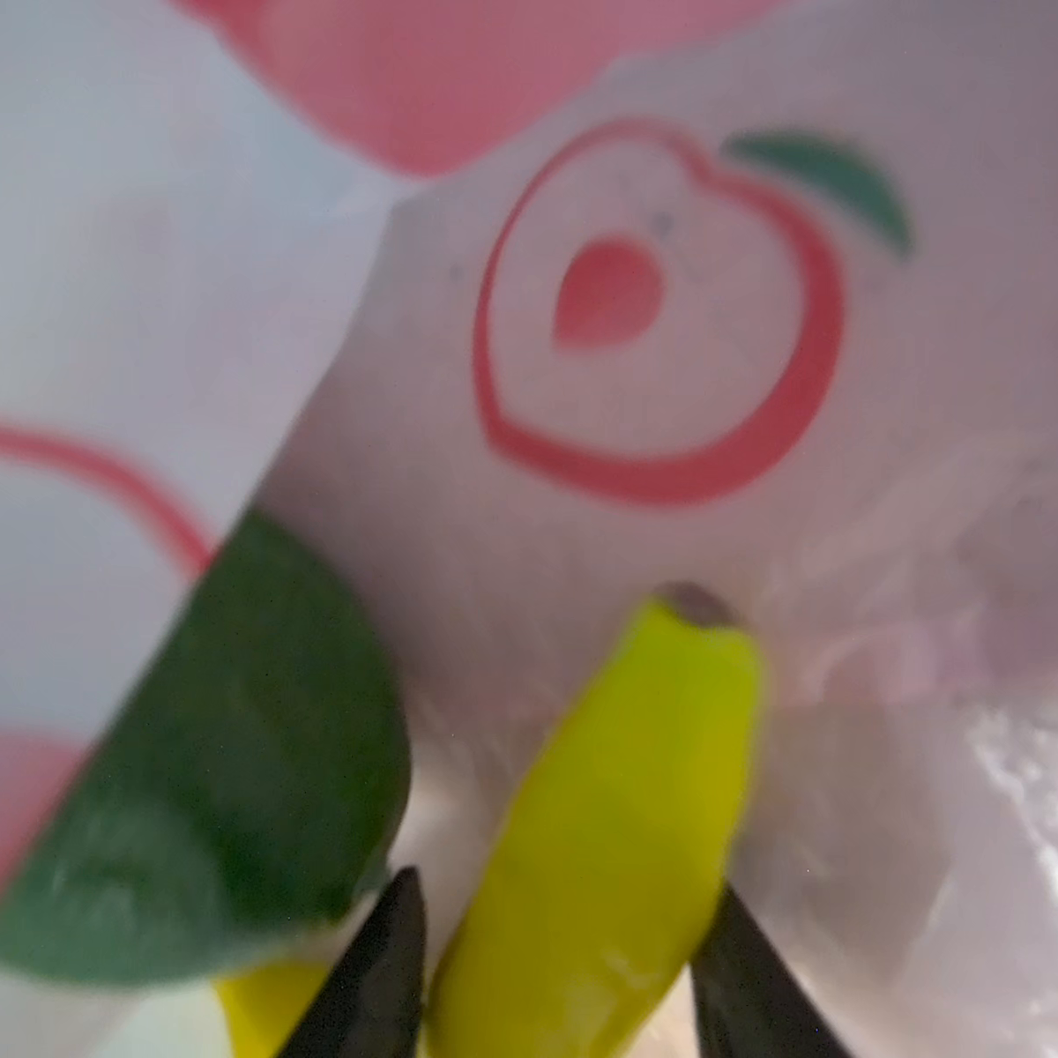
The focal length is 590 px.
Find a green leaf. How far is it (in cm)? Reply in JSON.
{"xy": [790, 152], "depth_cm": 6.6}
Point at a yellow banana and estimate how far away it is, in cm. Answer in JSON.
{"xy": [590, 912], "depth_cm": 7.6}
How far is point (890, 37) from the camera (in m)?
0.06
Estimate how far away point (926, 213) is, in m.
0.06
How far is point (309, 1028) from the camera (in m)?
0.06
